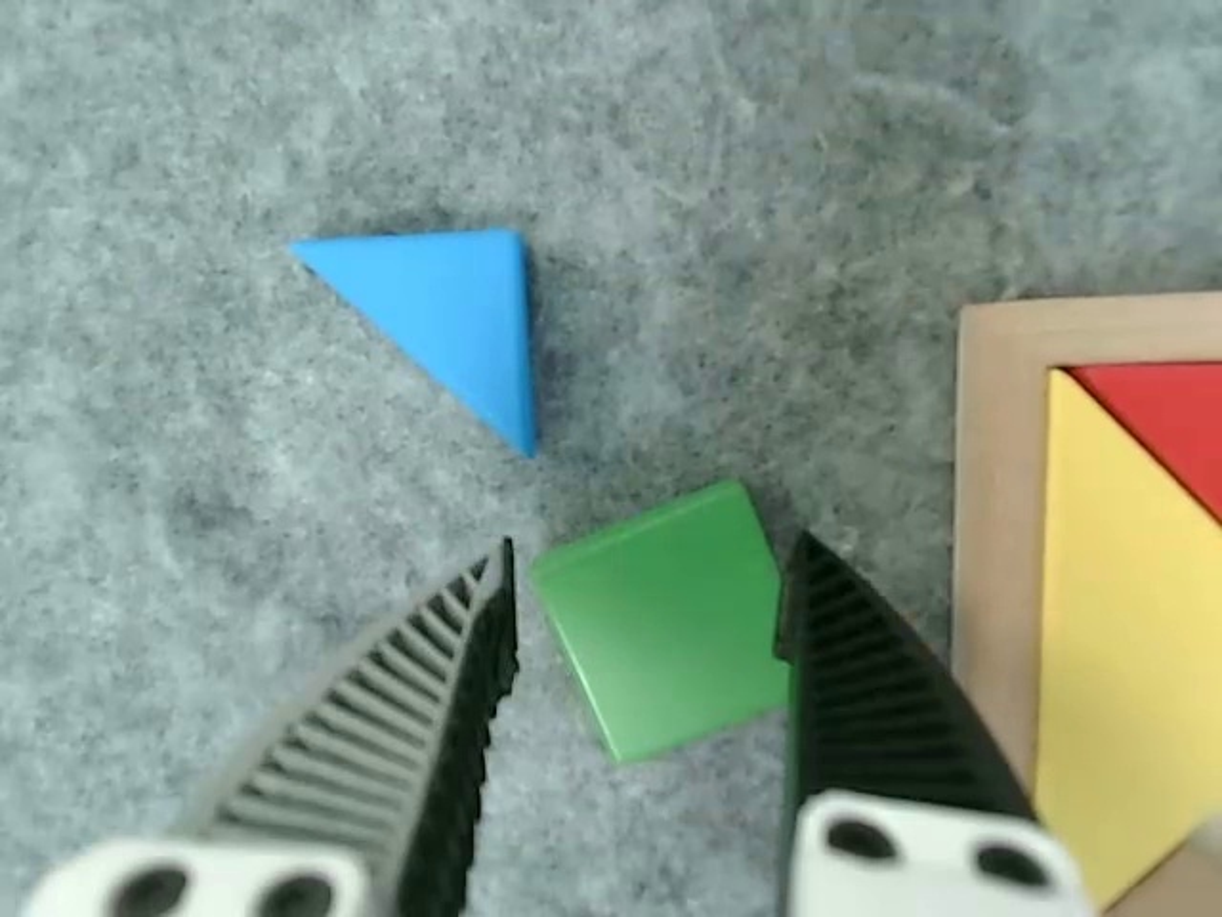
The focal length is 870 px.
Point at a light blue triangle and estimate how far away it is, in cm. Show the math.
Location: (449, 318)
Opposite edges: (409, 353), (516, 231)
Apparent span = √((516 − 409)² + (353 − 231)²) = 162 px
Actual span ≈ 2.2 cm
Depth = focal length × actual span ÷ apparent span = 870 × 2.2 ÷ 162 = 11.8 cm
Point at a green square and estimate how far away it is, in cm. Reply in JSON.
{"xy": [663, 644], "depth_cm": 12.4}
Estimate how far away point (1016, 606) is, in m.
0.120
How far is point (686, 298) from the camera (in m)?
0.123
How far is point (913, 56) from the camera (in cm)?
11.4
